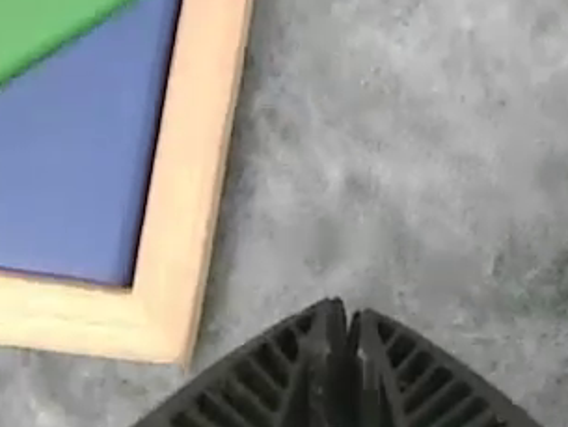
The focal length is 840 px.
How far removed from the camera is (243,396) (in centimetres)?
10.7

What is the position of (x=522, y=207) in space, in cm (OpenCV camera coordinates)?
(4.2, -0.1, 14.5)

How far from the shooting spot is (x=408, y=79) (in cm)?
14.7

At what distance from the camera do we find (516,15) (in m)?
0.148

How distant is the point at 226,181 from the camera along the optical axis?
0.476ft

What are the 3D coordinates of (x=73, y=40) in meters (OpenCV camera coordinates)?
(-0.032, -0.027, 0.138)

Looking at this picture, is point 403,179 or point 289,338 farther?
point 403,179

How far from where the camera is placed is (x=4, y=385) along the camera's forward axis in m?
0.143

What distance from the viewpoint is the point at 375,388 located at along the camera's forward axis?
11.4 cm

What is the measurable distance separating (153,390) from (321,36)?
0.217 ft

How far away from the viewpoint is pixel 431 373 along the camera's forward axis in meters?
0.110

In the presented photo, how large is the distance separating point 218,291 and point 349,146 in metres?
0.033

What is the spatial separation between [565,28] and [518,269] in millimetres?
45

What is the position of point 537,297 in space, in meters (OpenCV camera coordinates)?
(0.044, 0.015, 0.143)

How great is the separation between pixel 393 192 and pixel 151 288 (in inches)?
1.71

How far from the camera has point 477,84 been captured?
0.147 meters

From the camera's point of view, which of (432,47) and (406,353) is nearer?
(406,353)

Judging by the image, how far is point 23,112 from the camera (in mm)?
137

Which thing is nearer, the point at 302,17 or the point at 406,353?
the point at 406,353

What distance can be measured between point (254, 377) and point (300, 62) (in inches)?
2.36

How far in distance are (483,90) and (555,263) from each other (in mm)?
34
